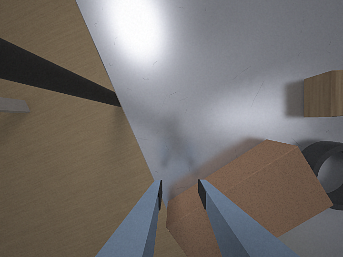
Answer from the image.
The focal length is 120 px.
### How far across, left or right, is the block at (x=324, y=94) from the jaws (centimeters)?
right 18.2

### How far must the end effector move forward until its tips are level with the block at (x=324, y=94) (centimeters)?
0.7

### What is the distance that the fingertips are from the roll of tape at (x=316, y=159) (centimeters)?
18.6

